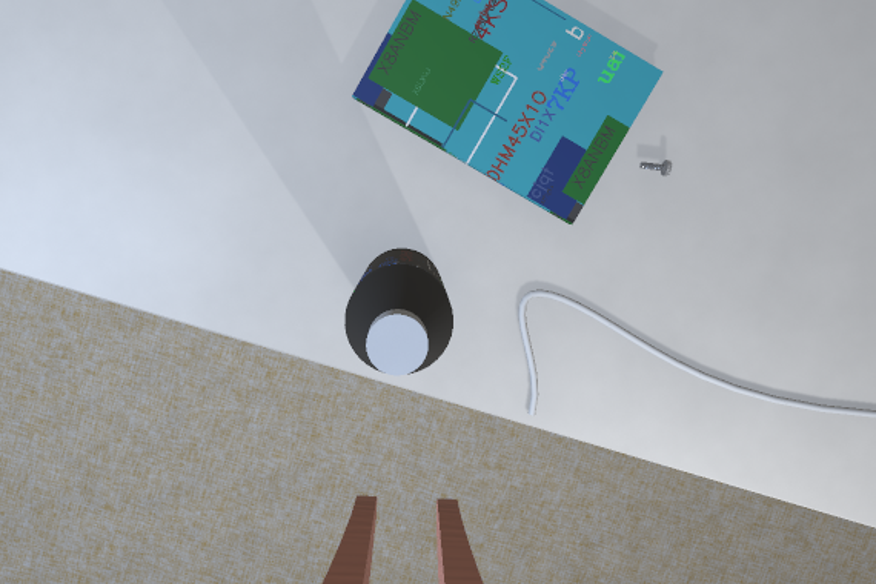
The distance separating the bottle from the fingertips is 151 mm.
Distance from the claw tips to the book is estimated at 358 mm.
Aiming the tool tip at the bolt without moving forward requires 186 mm to the right and 80 mm up.
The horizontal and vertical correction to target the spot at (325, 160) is 69 mm to the left and 86 mm up.
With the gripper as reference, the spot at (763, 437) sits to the right.
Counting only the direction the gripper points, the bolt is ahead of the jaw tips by 322 mm.
